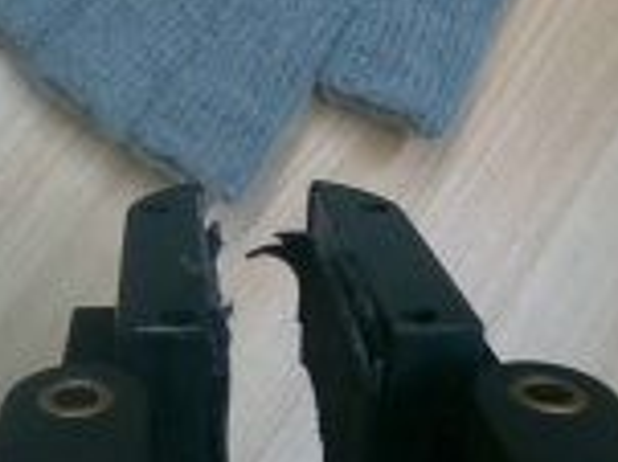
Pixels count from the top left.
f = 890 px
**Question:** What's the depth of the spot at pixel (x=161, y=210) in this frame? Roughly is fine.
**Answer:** Depth: 0.11 metres.

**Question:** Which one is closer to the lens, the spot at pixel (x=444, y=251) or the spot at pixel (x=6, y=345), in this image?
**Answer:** The spot at pixel (x=6, y=345).

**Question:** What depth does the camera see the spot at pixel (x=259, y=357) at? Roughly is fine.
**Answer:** Maybe 0.17 metres.

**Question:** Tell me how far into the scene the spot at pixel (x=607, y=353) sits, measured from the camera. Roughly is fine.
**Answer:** About 0.20 metres from the camera.

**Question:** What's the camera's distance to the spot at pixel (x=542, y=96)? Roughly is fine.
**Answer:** The spot at pixel (x=542, y=96) sits about 0.21 metres away.

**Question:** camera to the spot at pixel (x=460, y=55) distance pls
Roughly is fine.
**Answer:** Around 0.19 metres.

